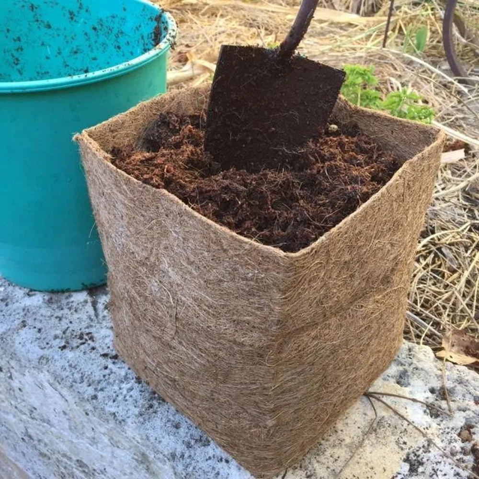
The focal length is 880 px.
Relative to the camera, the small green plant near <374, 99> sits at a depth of 116.5 cm.
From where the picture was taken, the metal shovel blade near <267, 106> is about 81.4 cm away.
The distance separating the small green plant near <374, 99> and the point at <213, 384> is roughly 55.1 cm.
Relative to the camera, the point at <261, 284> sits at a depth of 65.4 cm.
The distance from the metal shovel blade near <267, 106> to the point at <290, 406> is 27.4 cm.
